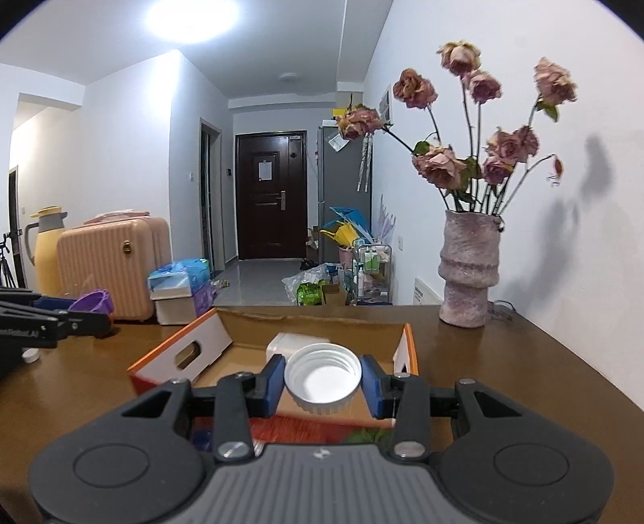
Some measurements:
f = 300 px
### Which of pixel (312, 274) or pixel (306, 128) is the shorter distance from the camera?
pixel (312, 274)

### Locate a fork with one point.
fork not found

### What's the z-distance of the white ribbed cap from the camera?
13.9 cm

